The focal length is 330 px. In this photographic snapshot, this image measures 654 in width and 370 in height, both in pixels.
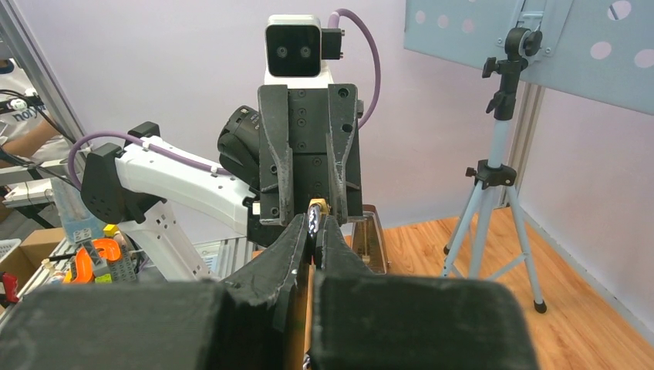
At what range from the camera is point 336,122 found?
8.88 inches

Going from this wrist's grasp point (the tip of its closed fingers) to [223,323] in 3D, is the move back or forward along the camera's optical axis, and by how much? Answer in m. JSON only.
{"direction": "back", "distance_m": 0.108}

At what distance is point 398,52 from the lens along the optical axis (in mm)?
698

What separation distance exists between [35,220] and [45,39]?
129.5 cm

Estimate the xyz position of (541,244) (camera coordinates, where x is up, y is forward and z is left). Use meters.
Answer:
(-0.146, 0.775, -0.513)

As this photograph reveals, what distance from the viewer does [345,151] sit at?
0.208 metres

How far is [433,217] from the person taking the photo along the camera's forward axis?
94.9 centimetres

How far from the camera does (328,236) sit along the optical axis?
11.1 cm

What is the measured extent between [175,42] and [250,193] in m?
0.442

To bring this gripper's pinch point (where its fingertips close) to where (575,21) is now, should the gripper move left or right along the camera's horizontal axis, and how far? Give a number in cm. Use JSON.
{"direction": "right", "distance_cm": 30.6}

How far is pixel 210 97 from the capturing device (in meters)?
0.701

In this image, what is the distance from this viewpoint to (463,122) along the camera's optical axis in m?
0.802

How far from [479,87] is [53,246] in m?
1.298

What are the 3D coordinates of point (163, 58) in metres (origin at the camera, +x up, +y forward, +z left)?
(0.248, 0.651, 0.318)

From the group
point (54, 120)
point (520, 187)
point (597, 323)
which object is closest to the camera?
point (597, 323)

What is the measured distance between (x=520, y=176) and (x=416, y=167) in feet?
0.963

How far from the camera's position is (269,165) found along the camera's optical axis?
9.09 inches

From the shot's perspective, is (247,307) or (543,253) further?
(543,253)

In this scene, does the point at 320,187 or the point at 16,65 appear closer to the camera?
the point at 320,187

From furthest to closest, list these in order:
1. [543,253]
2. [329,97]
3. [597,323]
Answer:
[543,253]
[597,323]
[329,97]

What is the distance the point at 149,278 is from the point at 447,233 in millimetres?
761

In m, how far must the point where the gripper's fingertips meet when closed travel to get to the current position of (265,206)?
0.087

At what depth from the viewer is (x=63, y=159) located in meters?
0.727

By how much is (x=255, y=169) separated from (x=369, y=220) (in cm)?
35.5

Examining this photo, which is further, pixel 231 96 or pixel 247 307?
pixel 231 96

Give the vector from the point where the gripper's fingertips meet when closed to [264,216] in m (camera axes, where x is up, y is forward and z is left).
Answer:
(-0.005, 0.079, 0.035)

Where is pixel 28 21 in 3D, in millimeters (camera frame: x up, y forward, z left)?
(291, 590, 530)
